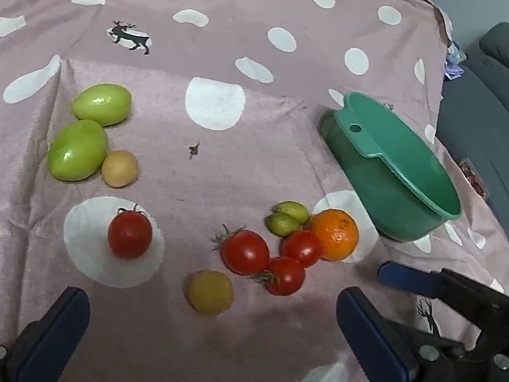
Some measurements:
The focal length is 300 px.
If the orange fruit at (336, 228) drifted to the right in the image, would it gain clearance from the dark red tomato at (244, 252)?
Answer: Yes.
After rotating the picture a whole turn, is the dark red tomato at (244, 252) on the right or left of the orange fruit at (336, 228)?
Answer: Left.
